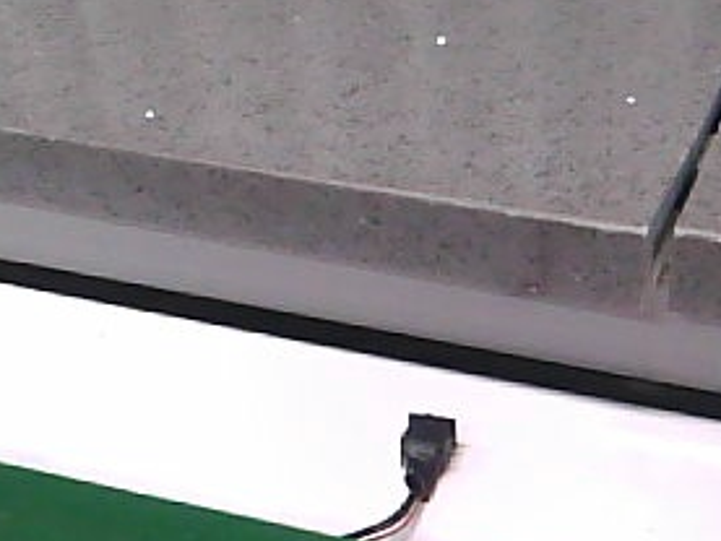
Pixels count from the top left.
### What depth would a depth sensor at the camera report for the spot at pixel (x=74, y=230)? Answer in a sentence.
The scene depth at the spot at pixel (x=74, y=230) is 63.8 cm.

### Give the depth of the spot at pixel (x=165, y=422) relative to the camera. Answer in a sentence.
From the lens, the spot at pixel (x=165, y=422) is about 56.9 cm away.

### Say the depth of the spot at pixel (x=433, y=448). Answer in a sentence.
From the lens, the spot at pixel (x=433, y=448) is about 52.0 cm away.

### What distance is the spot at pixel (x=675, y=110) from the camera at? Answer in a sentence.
The distance from the camera to the spot at pixel (x=675, y=110) is 57.4 cm.

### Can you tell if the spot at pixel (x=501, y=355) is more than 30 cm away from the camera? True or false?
True

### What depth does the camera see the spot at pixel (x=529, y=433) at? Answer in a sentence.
The spot at pixel (x=529, y=433) sits 54.4 cm from the camera.

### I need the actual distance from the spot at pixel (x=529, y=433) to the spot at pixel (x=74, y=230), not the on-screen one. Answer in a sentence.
The spot at pixel (x=529, y=433) and the spot at pixel (x=74, y=230) sit about 24.9 cm from each other.

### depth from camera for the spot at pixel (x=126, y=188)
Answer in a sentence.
In this image, the depth of the spot at pixel (x=126, y=188) is roughly 59.5 cm.

